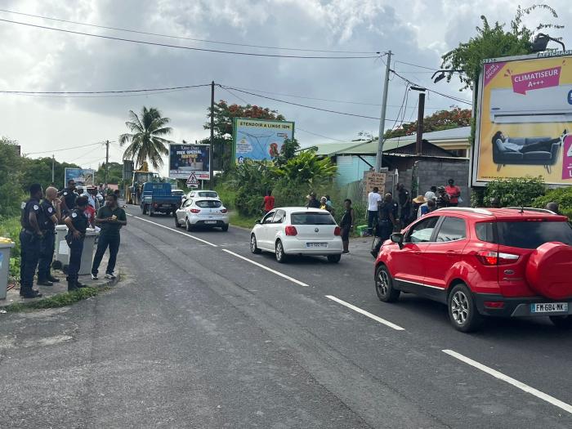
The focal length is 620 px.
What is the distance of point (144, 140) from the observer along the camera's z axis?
65000 millimetres

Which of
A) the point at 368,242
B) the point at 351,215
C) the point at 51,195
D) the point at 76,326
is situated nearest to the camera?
the point at 76,326

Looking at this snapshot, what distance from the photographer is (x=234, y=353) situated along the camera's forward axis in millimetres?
7262

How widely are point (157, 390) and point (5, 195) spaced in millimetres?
29849

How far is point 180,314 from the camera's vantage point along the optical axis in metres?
9.52

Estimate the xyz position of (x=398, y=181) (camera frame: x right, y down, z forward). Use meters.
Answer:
(4.44, -1.29, 24.62)

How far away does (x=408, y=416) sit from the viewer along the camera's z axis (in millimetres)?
5254

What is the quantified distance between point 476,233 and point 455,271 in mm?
596

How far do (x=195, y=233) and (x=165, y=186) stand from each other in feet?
43.0

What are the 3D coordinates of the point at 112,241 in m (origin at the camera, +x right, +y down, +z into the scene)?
(-3.45, 0.54, 12.41)

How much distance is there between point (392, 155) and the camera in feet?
98.1

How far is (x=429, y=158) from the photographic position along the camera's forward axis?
28875 millimetres

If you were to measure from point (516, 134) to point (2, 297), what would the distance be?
1575cm

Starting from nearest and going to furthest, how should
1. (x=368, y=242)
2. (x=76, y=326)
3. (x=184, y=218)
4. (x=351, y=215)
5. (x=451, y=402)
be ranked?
1. (x=451, y=402)
2. (x=76, y=326)
3. (x=351, y=215)
4. (x=368, y=242)
5. (x=184, y=218)

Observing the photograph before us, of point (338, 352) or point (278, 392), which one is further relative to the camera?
point (338, 352)

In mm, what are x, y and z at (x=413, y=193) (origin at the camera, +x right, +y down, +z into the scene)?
(4984, -833, 24469)

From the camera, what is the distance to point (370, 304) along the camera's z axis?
34.4 ft

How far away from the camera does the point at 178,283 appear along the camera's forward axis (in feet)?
41.3

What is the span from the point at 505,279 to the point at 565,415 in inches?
108

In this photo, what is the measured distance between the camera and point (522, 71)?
19281 mm

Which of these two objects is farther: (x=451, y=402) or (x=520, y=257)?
(x=520, y=257)

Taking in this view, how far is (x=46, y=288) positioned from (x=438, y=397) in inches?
305

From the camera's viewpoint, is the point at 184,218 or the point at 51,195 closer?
the point at 51,195
